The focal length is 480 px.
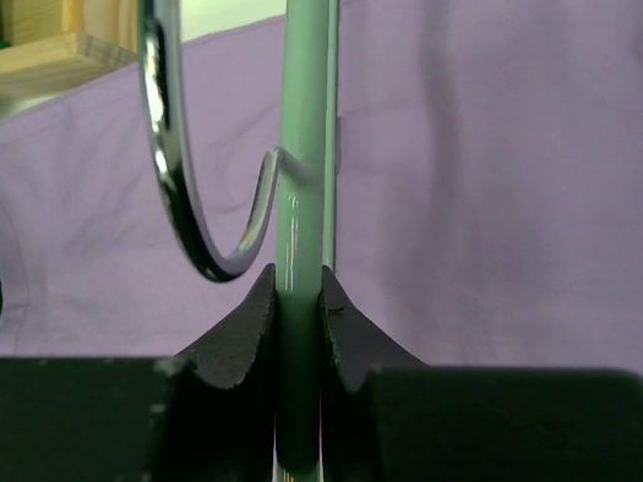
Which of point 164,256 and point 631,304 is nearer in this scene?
point 631,304

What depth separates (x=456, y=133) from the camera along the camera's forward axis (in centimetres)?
19.7

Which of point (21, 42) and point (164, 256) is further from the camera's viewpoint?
point (21, 42)

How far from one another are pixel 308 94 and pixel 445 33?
105 millimetres

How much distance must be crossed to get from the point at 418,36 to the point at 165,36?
0.164 meters

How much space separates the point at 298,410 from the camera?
11.4 centimetres

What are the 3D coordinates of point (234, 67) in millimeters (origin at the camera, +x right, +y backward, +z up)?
(-46, -248, 92)

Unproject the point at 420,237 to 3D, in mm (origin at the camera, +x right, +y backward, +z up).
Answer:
(42, -205, 1)

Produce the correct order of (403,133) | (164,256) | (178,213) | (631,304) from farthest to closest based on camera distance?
(164,256) → (403,133) → (631,304) → (178,213)

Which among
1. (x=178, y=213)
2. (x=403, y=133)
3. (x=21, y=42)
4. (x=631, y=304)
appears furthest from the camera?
(x=21, y=42)

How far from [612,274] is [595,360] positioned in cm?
3.2

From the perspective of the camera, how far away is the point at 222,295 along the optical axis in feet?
0.842

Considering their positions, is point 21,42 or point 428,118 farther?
point 21,42

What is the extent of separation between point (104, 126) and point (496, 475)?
311 mm

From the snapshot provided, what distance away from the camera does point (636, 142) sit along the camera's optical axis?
0.169 metres

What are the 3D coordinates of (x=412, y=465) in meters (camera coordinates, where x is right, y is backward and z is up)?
(0.006, -0.033, -0.015)

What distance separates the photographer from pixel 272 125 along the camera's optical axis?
239 mm

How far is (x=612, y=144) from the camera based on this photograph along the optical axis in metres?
0.173

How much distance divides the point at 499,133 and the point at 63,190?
0.913ft

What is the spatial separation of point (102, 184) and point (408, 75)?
207 millimetres

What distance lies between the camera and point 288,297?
4.57 inches

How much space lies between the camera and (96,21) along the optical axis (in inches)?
11.27

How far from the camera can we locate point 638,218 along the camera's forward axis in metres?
0.172
